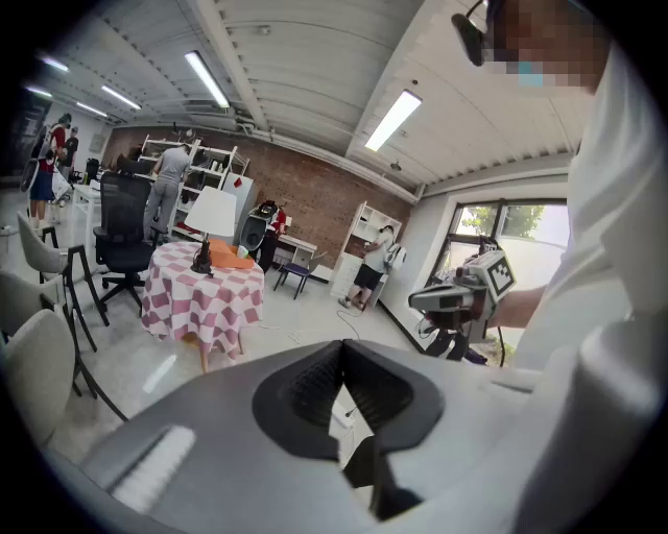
Find the depth of the surface at <337, 124>. (Unit: meters)
About 2.15 m
What's the distance between the surface at <363, 331> and the surface at <354, 307>? (Unit: meters)
About 0.76 m
At what distance from the camera does the surface at <306, 253> appear? (Unit: meters)
About 3.33 m
From where this photo was taken, how far away is the surface at <296, 262>? (Unit: meters)
About 3.34 m
Tell me how far into the scene the surface at <311, 150> sits, measured from the camera. (Unit: meters)
About 2.67 m
Pick the nearer of the surface at <354, 307> and the surface at <363, 331>.
The surface at <363, 331>
